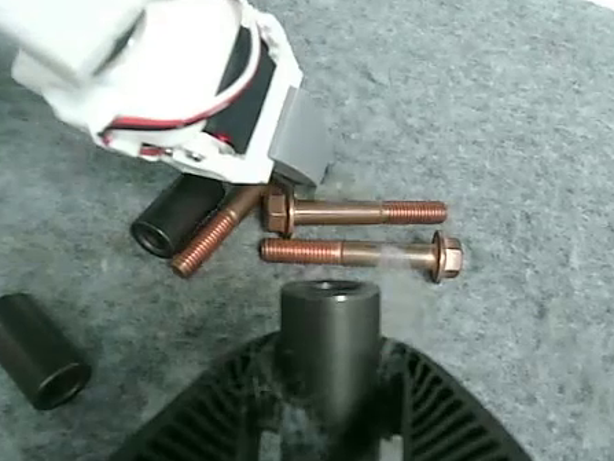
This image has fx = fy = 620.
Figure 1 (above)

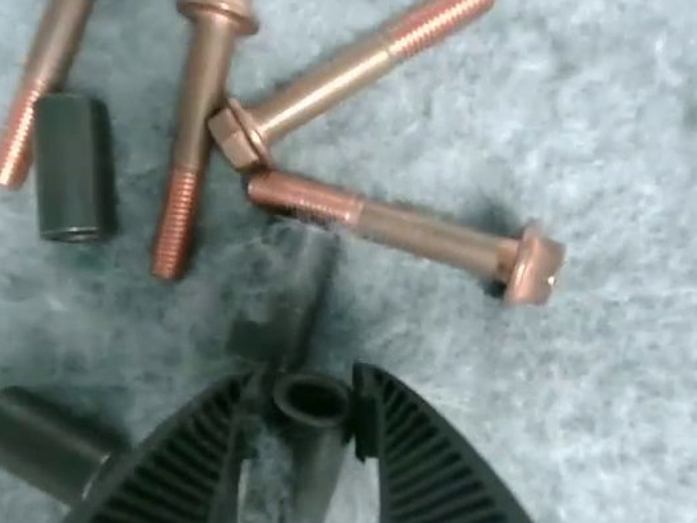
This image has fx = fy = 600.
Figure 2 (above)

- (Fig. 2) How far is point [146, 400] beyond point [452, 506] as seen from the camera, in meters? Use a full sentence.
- The additional distance from the camera to point [146, 400], beyond point [452, 506], is 0.061 metres.
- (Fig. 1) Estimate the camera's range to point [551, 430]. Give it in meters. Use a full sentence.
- The estimated depth of point [551, 430] from the camera is 0.203 metres.
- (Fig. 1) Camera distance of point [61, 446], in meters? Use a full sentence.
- From the lens, point [61, 446] is about 0.185 metres away.
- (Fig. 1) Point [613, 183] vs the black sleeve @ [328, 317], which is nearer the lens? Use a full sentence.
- Comparing point [613, 183] and the black sleeve @ [328, 317], the smaller distance from the camera belongs to the black sleeve @ [328, 317].
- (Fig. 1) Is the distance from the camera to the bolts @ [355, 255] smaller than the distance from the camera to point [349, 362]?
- No.
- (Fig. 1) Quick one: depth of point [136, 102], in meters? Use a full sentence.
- The range from the camera to point [136, 102] is 0.149 metres.
